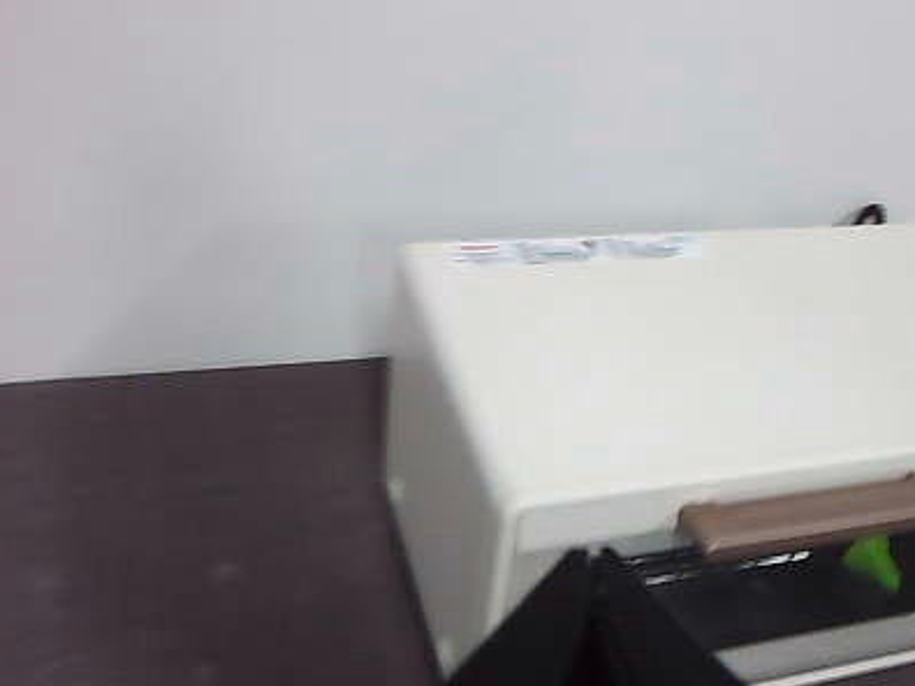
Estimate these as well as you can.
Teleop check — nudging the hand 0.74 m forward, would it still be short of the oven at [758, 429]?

No

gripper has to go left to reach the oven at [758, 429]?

No

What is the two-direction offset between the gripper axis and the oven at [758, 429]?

Right: 0.076 m, down: 0.122 m

